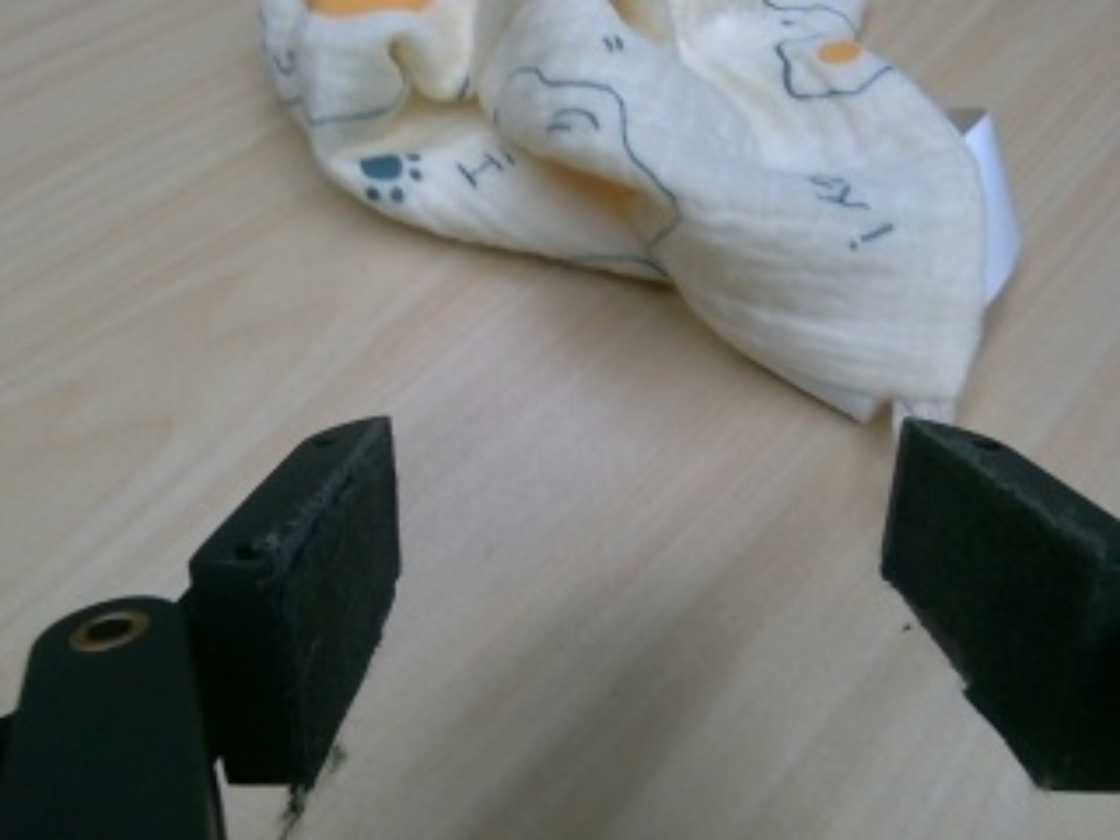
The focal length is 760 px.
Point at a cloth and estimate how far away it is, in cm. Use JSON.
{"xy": [673, 141], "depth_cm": 14.0}
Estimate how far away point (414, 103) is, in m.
0.18
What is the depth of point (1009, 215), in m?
0.18
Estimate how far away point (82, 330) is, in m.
0.17
